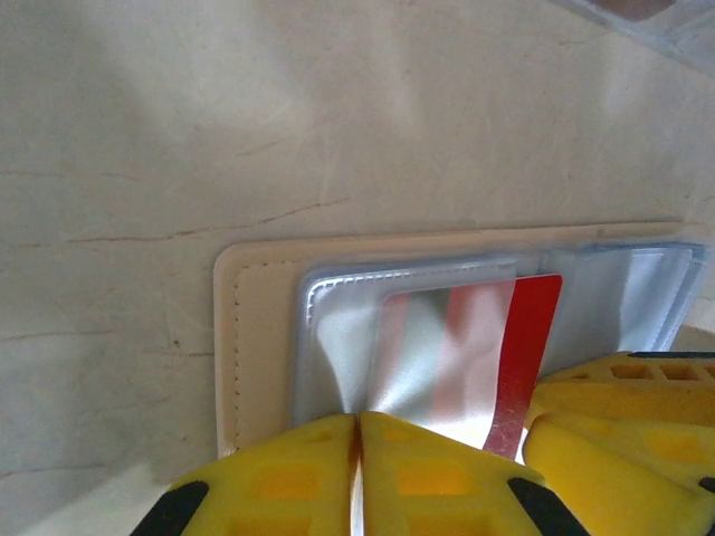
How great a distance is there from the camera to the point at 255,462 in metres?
0.07

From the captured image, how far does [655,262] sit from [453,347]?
0.280ft

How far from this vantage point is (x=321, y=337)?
0.09 metres

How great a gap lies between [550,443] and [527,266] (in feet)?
0.15

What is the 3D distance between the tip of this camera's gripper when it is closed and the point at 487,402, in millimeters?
43

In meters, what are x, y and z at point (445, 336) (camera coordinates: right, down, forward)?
(0.022, 0.016, 0.102)

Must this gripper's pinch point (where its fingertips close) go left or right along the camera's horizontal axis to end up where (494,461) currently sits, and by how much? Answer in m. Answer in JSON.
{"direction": "right", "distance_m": 0.021}

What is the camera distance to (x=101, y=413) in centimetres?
7.3

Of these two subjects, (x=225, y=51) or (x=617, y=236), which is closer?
(x=225, y=51)

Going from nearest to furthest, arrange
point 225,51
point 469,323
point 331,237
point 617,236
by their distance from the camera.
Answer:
point 225,51 → point 331,237 → point 469,323 → point 617,236

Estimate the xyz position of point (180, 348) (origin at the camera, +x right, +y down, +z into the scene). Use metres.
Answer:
(-0.029, 0.014, 0.075)

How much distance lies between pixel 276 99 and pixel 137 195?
0.082ft

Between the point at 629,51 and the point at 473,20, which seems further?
the point at 629,51

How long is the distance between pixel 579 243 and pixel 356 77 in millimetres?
82

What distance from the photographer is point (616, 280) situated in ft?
0.43

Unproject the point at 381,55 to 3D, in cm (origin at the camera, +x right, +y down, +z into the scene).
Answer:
(0.5, -3.6, 7.2)

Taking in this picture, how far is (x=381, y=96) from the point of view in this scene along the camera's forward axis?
75 millimetres

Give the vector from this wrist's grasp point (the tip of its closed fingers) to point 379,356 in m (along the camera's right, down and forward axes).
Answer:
(0.005, -0.016, 0.002)

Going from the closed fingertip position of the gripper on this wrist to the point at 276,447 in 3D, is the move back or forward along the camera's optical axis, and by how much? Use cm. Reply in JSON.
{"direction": "back", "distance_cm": 2.0}

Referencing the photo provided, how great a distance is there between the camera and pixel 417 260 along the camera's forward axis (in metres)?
0.09

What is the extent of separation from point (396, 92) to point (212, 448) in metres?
0.08

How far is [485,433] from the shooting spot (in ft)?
0.39

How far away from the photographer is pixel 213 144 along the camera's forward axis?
6.5 centimetres

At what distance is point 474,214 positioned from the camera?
9.7cm

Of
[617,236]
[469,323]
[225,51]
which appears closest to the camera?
[225,51]

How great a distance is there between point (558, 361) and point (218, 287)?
0.345ft
